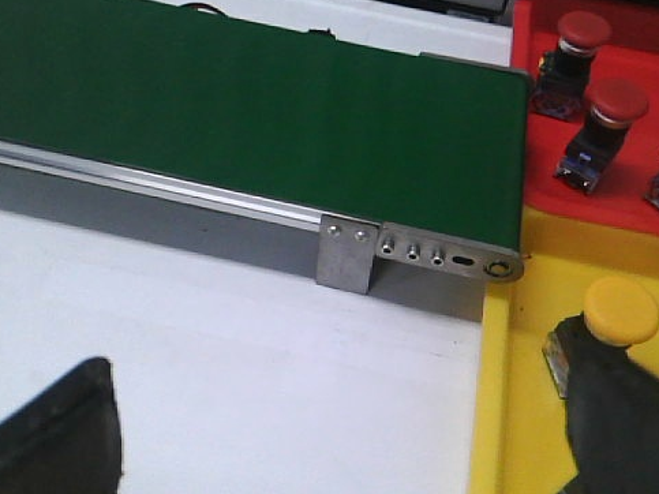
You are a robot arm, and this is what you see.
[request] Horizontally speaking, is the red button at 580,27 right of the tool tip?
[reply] yes
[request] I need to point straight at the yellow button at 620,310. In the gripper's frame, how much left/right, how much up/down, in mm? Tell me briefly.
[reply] The gripper should go 136 mm right and 89 mm down.
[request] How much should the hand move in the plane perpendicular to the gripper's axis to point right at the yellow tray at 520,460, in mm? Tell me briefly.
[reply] Slide 94 mm right and 177 mm down.
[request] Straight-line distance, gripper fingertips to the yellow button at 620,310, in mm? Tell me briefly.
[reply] 257 mm in a straight line.
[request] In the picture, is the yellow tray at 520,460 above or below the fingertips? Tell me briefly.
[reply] The yellow tray at 520,460 appears below the fingertips in the picture.
